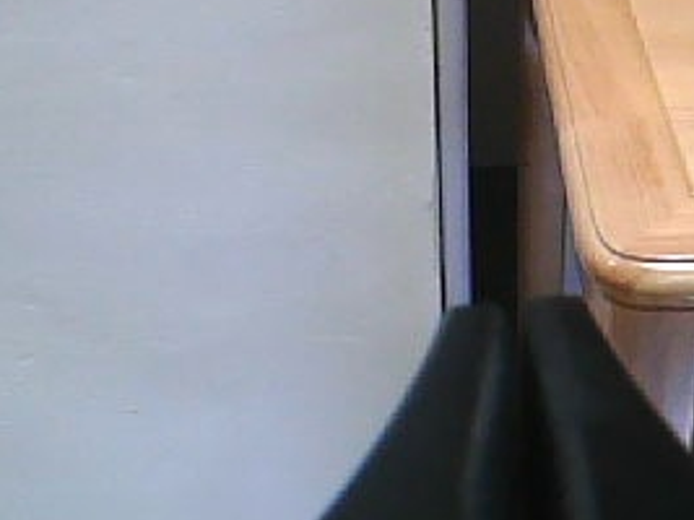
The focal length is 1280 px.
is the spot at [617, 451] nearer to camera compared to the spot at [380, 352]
yes
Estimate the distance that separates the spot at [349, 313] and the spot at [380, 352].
0.038 m
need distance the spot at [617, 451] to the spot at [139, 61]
0.693 m
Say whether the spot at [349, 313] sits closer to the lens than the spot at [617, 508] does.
no
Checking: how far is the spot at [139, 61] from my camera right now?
0.757 m
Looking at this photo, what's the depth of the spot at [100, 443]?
0.931 m
